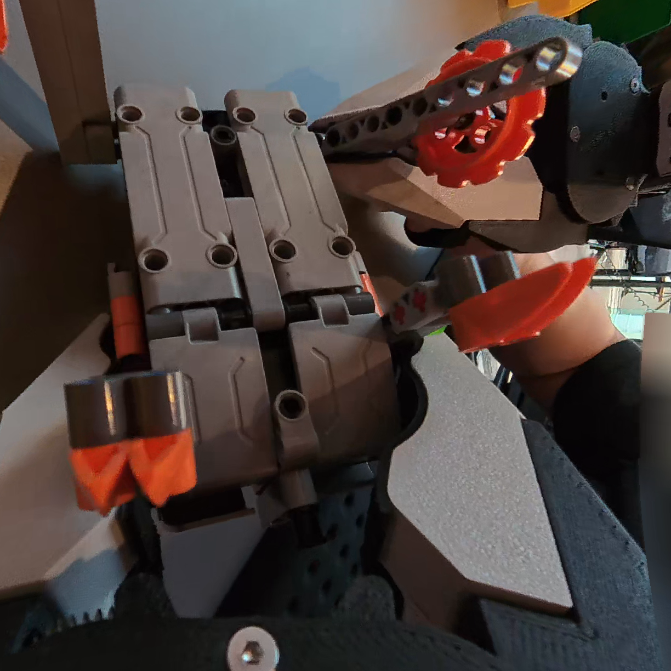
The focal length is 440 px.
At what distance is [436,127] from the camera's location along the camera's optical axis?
14.2 centimetres

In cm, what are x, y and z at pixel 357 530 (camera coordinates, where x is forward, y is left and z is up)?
(27.6, -1.0, -12.1)

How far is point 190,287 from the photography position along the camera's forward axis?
97mm

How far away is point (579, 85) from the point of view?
200mm

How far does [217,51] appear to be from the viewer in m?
0.176

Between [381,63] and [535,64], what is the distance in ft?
0.660

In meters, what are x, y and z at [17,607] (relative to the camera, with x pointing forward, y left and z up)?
(0.051, 0.042, -0.036)

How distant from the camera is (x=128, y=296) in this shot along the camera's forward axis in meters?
0.101

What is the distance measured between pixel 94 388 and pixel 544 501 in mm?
72

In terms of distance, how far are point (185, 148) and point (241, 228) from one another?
2.7 cm

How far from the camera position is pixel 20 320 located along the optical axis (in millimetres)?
122

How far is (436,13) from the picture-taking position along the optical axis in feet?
1.090

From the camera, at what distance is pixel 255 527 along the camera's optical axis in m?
0.226

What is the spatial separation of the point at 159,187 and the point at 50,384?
5.4 centimetres

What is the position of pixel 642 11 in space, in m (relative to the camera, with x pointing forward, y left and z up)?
(0.675, -0.394, 0.428)

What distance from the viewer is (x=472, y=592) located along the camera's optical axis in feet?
0.207

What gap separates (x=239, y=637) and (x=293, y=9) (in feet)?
0.812
